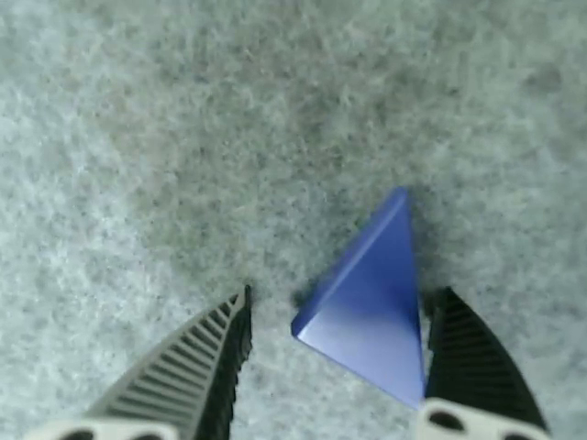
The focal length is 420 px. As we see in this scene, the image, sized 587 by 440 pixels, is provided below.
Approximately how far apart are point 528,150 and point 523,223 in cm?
2.0

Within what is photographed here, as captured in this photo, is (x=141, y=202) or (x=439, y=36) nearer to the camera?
(x=439, y=36)

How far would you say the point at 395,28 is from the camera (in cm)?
10.9

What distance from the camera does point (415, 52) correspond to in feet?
0.360

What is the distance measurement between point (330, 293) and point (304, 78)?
0.200ft

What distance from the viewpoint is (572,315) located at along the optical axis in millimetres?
124

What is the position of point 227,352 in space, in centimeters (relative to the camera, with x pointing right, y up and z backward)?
(-1.3, -3.1, -9.7)

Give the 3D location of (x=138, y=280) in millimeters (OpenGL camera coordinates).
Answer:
(-47, -21, -137)

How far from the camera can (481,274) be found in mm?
124

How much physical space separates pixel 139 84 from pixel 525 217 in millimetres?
116

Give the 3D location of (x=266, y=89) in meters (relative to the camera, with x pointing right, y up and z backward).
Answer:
(-0.005, 0.036, -0.117)

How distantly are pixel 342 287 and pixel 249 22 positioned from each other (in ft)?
0.252

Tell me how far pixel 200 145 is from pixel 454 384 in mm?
89

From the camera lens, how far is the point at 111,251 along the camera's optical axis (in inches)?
5.32

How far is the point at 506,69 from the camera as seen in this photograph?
4.27 inches

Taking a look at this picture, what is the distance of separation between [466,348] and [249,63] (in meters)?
0.090

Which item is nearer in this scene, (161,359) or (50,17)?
(161,359)

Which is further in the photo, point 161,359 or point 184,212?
point 184,212

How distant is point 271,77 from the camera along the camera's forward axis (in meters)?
0.116

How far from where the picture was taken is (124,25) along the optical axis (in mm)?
115

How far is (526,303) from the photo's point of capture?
125 mm
